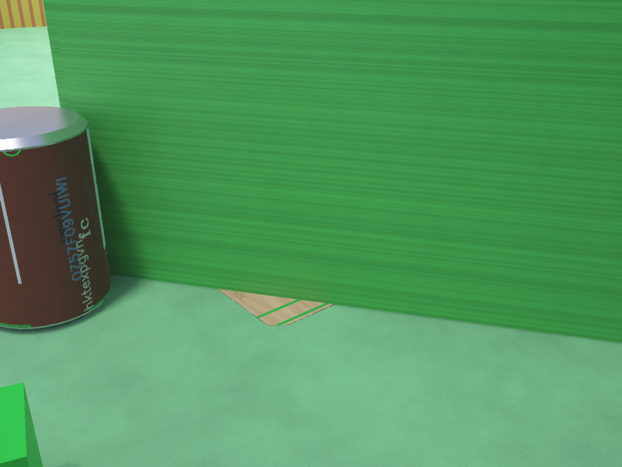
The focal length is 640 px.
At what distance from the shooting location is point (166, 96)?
35.3 centimetres

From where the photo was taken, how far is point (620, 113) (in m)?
0.301

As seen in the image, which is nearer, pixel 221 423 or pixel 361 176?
pixel 221 423

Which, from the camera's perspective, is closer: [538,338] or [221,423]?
[221,423]

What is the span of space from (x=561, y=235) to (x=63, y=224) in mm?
260

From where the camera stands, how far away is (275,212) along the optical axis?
1.203 ft

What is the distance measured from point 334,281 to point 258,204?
0.063m

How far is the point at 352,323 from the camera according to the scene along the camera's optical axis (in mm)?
366

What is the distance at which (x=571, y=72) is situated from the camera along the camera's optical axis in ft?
0.979

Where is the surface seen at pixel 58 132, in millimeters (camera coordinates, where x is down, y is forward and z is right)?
(-51, 325, -128)

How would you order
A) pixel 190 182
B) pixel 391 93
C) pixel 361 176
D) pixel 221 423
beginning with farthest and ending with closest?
pixel 190 182
pixel 361 176
pixel 391 93
pixel 221 423

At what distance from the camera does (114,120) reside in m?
0.367

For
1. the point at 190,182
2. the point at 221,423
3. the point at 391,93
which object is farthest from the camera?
the point at 190,182

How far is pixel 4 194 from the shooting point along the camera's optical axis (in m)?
0.318

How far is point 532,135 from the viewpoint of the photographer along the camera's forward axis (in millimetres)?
315

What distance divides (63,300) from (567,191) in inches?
10.75

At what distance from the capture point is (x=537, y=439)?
0.283 m

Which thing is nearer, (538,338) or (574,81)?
(574,81)

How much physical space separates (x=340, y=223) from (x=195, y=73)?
11.3 centimetres

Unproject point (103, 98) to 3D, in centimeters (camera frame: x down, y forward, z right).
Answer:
(-7.6, 36.3, -11.8)

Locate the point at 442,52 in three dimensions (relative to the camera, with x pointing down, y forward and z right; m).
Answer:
(-0.087, 0.309, 0.063)

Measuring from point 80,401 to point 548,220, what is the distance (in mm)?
249

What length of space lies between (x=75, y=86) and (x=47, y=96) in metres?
0.549
